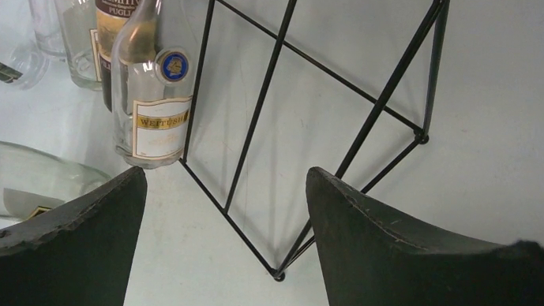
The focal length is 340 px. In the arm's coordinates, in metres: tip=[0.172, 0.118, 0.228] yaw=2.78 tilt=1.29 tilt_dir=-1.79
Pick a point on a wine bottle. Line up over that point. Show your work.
Wine bottle: pixel (155, 56)
Spot straight below the gripper: (325, 226)
Gap right in the picture: about -0.109 m
Gap up in the picture: about 0.142 m
Picture right, in the arm's axes = (cos(yaw), sin(yaw)) = (cos(2.78), sin(2.78)) = (-0.935, 0.354)
Picture up, in the arm's axes = (-sin(yaw), cos(yaw)) = (-0.354, -0.935)
Move = gap right * picture right + gap up * picture up = -0.109 * (-0.935, 0.354) + 0.142 * (-0.354, -0.935) = (0.052, -0.171) m
New position = tip + move = (0.172, 0.118) + (0.052, -0.171) = (0.224, -0.053) m
Length of the move = sqrt(0.052^2 + (-0.171)^2) = 0.179 m
Lined up already (within 0.02 m)? 0.179 >= 0.02, so no
